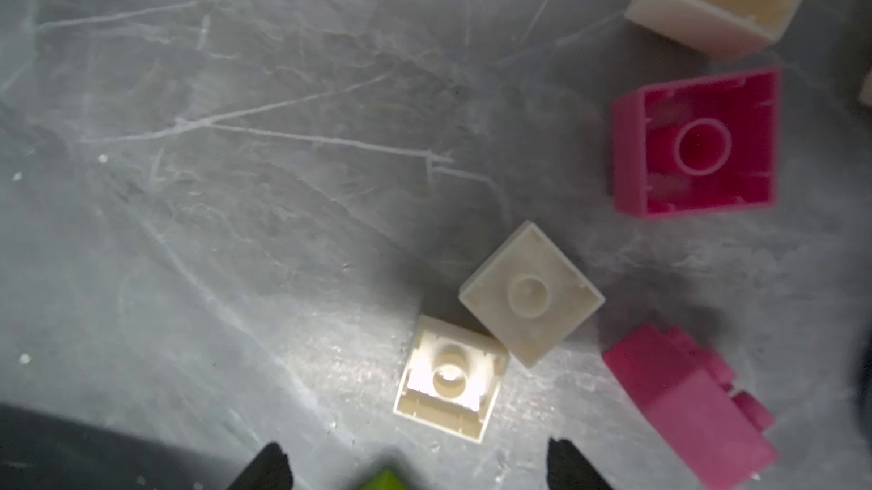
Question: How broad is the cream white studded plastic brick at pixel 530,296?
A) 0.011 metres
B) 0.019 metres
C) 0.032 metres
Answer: C

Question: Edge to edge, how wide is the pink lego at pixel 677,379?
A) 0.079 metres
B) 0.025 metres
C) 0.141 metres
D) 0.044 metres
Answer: B

